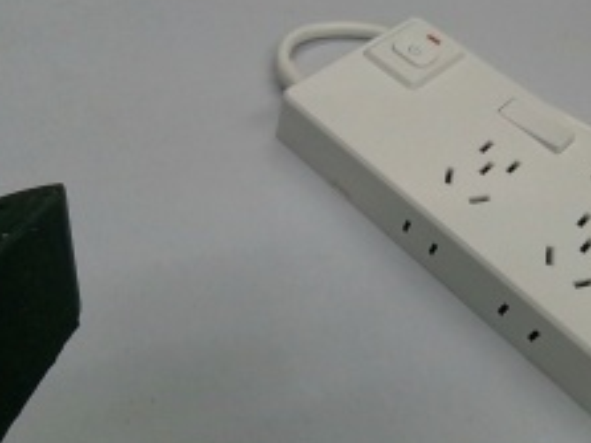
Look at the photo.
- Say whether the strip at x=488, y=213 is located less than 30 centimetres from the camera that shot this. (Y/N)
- Y
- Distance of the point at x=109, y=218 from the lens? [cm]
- 21.8 centimetres
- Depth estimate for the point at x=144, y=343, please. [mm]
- 192 millimetres
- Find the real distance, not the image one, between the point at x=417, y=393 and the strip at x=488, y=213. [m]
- 0.068 metres
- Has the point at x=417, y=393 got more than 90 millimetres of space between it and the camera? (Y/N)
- Y
